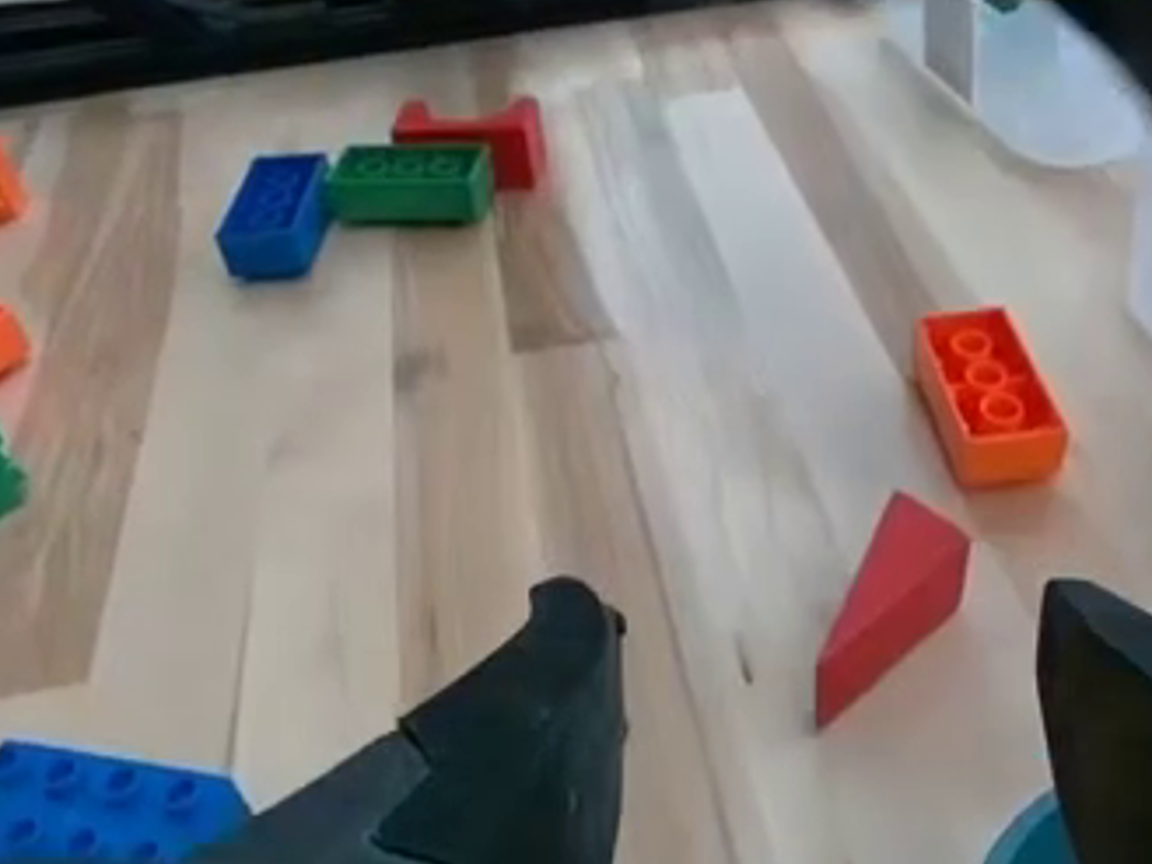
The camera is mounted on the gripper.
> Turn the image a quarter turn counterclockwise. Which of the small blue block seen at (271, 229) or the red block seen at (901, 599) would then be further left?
The small blue block.
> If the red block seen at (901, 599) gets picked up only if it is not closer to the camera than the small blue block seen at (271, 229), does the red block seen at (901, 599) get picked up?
No.
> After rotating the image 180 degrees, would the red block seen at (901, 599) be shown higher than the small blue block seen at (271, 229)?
Yes.
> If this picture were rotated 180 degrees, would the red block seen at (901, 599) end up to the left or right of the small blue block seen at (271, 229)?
Left.
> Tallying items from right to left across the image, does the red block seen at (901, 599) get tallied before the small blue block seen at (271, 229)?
Yes.
